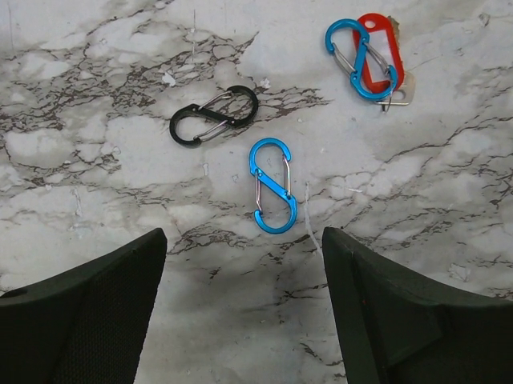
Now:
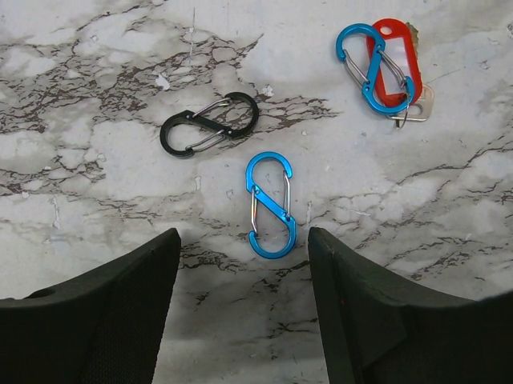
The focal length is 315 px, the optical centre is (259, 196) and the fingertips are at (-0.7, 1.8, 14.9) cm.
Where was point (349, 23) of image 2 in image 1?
[336, 19]
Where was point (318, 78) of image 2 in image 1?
[310, 70]
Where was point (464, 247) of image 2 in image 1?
[447, 216]
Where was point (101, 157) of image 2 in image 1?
[116, 149]
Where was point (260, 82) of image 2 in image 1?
[258, 75]
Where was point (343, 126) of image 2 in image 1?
[335, 113]
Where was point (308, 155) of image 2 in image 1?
[304, 140]
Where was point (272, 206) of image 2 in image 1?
[274, 187]
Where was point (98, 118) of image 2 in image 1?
[112, 115]
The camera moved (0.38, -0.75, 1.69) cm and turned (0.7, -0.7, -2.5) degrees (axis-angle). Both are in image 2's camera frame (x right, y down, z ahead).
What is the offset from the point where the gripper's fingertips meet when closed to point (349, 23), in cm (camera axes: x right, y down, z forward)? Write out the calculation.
Same point in image 1: (336, 19)
Lens distortion: small
Corrected for the turn = (336, 19) rotated by (-0.7, 0.7, 2.5) degrees = (347, 27)
Parallax in y = 27 - 23 = 4 px, too small to triangulate
Estimated depth: about 16.5 cm
Right of the camera = (x - centre x) * depth / focal length = (349 - 259) * 16.5 / 315 = 4.7 cm
Down from the camera = (y - centre y) * depth / focal length = (23 - 196) * 16.5 / 315 = -9.1 cm
From the fingertips = (right, down, depth) - fingertips = (4.7, -9.1, 16.5) - (-0.7, 1.8, 14.9) = (5.4, -10.9, 1.6) cm
Would the fingertips close on that exact spot? no
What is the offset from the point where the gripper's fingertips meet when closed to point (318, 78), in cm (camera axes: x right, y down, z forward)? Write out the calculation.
Same point in image 1: (310, 70)
Lens distortion: small
Corrected for the turn = (310, 70) rotated by (-0.7, 0.7, 2.5) degrees = (319, 77)
Parallax in x = 319 - 318 = 1 px, too small to triangulate
Estimated depth: about 16.2 cm
Right of the camera = (x - centre x) * depth / focal length = (318 - 259) * 16.2 / 315 = 3.0 cm
Down from the camera = (y - centre y) * depth / focal length = (78 - 196) * 16.2 / 315 = -6.1 cm
From the fingertips = (right, down, depth) - fingertips = (3.0, -6.1, 16.2) - (-0.7, 1.8, 14.9) = (3.7, -7.9, 1.3) cm
Would the fingertips close on that exact spot? no
